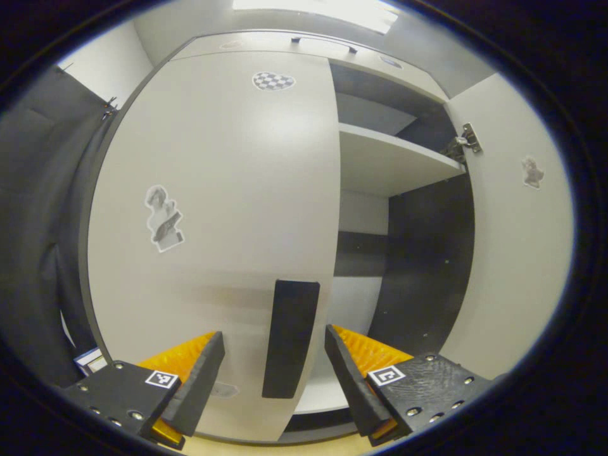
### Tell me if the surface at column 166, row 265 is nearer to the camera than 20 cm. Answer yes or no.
Yes.

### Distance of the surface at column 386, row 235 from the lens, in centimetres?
53.0 cm.

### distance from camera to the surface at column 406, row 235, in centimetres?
44.0 cm.

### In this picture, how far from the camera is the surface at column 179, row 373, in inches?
2.5 in.

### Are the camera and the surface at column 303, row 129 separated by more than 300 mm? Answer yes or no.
No.

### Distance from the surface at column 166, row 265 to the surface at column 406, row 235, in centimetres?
47.2 cm.

